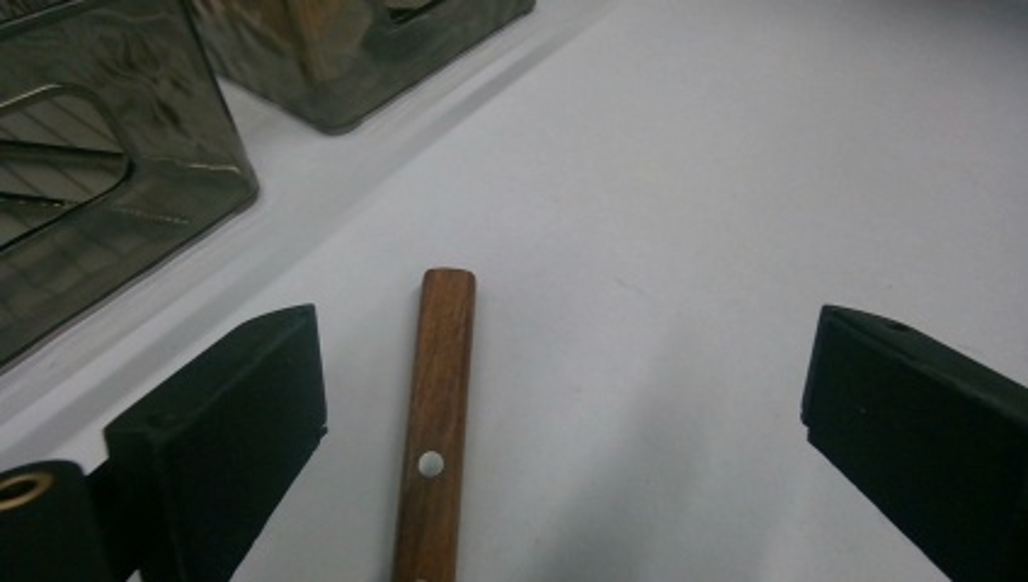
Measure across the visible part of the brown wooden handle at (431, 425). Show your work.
Actual span ≈ 1.4 cm
Edge pixels: (408, 424), (463, 428)
Apparent span = sqrt((463 - 408)^2 + (428 - 424)^2) = 55 px
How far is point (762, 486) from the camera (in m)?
0.13
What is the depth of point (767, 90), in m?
0.25
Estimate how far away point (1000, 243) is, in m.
0.19
